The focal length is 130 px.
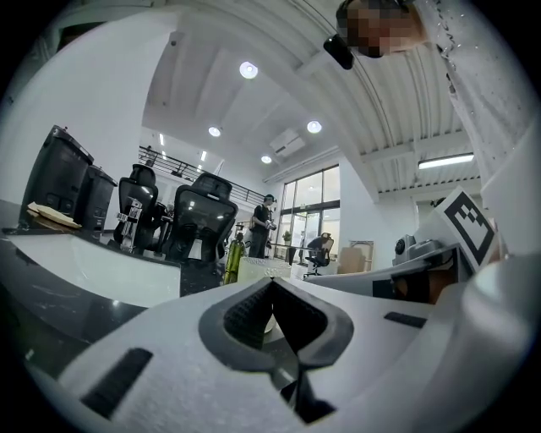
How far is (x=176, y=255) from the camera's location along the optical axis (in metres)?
0.795

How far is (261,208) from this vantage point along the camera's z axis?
210.2 cm

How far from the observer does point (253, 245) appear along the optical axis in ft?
6.803
